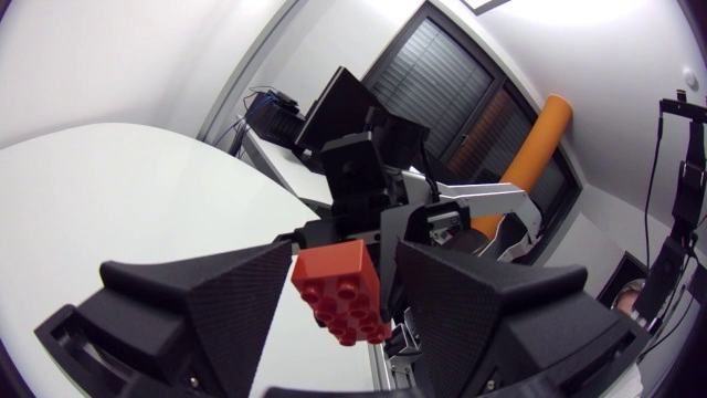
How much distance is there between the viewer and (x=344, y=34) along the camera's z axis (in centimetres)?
190.8

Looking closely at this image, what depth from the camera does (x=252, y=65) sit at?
75.5cm

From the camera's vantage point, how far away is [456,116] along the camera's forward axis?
7.840ft

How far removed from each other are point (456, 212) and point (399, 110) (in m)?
2.336

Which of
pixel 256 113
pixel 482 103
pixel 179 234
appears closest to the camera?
pixel 179 234

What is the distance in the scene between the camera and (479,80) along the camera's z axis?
2263 millimetres

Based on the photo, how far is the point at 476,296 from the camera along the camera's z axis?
5.7 centimetres

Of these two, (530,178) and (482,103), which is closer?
(530,178)

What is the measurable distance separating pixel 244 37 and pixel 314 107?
498 millimetres

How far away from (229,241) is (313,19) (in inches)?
79.07

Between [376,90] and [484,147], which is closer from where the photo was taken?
[376,90]

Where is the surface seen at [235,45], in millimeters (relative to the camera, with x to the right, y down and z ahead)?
(-495, -626, 982)

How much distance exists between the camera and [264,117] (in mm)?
1253

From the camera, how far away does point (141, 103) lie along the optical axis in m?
0.613

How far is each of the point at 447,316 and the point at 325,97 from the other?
3.795 feet

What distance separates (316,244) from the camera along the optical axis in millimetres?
160

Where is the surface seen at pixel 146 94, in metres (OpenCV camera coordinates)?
(-0.646, -0.282, 0.609)

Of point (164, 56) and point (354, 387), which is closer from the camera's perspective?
point (354, 387)

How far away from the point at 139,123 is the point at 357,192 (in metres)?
0.883

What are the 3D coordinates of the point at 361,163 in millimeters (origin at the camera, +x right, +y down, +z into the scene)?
(15, -13, 192)

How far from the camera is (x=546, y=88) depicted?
2044 millimetres

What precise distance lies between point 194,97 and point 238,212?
696mm

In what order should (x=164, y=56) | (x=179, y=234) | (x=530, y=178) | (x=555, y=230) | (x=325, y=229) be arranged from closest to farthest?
(x=325, y=229) < (x=179, y=234) < (x=164, y=56) < (x=530, y=178) < (x=555, y=230)
